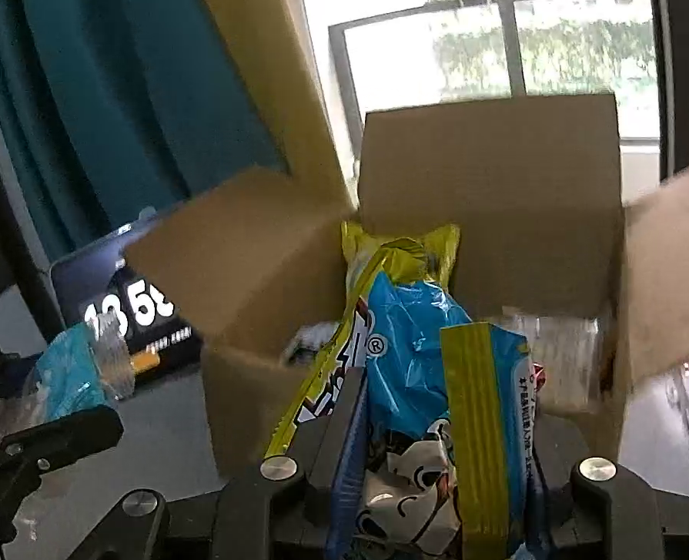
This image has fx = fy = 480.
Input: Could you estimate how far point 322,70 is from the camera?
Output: 1872 millimeters.
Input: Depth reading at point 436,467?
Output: 90 millimeters.
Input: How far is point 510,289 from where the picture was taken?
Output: 435 millimeters.
